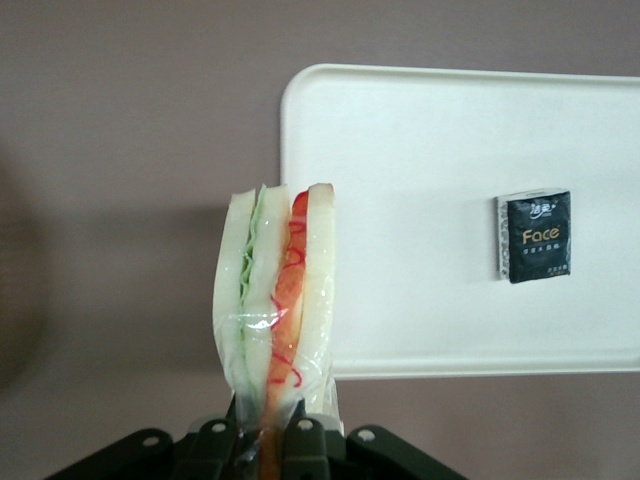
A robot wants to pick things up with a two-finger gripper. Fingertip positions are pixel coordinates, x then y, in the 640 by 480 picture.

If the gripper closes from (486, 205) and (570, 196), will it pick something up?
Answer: Yes

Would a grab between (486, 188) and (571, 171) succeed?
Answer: No

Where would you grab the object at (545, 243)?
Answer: [[486, 241], [572, 218]]

